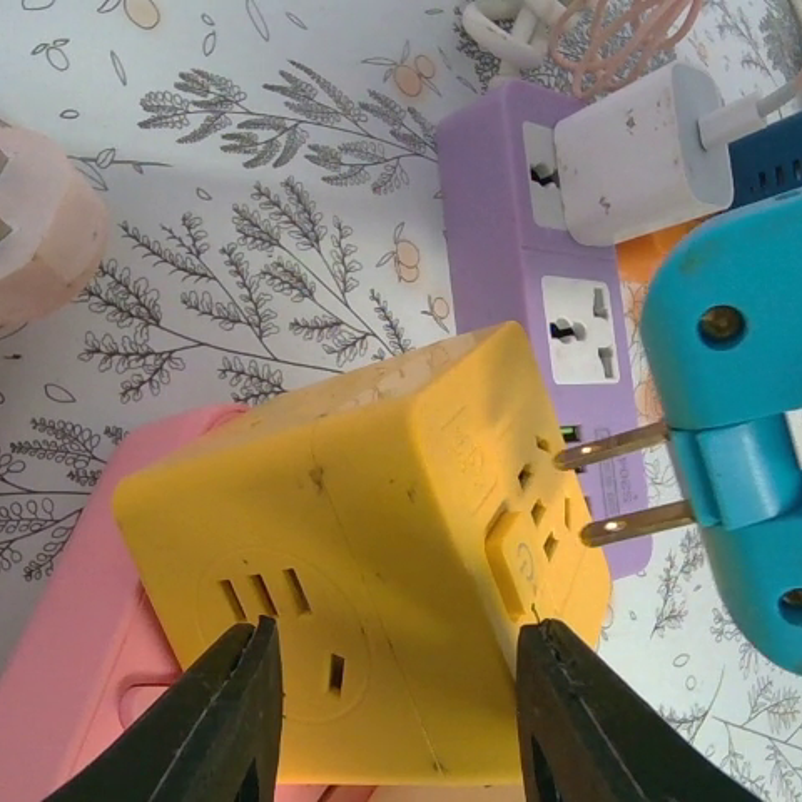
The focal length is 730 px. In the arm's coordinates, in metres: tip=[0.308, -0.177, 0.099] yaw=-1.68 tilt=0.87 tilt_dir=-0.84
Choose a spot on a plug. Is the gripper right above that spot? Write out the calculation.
Plug: pixel (4, 263)
Going straight down, the gripper lands at: (377, 655)
Offset right in the image ≈ -0.041 m
Offset up in the image ≈ 0.065 m
Image right, in the arm's axes = (cos(yaw), sin(yaw)) = (cos(-1.68), sin(-1.68)) = (-0.109, -0.994)
Image up, in the arm's axes = (-sin(yaw), cos(yaw)) = (0.994, -0.109)
Move = offset right × image right + offset up × image up = -0.041 × (-0.109, -0.994) + 0.065 × (0.994, -0.109) = (0.069, 0.034) m
Target = tip + move = (0.308, -0.177) + (0.069, 0.034) = (0.377, -0.143) m
Length of the move = √(0.069² + 0.034²) = 0.077 m
Lined up (within 0.02 m)? 0.077 ≥ 0.02, so no
